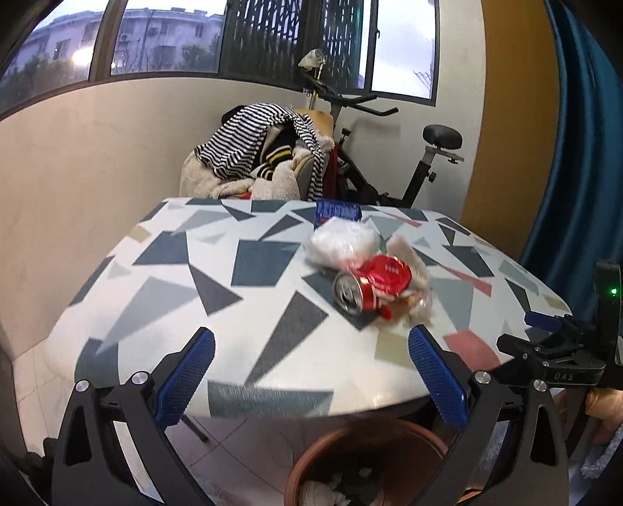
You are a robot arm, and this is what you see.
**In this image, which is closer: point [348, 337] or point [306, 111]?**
Point [348, 337].

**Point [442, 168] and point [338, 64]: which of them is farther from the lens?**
Point [338, 64].

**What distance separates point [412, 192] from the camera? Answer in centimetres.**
Approximately 109.4 centimeters.

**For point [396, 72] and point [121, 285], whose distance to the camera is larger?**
Point [396, 72].

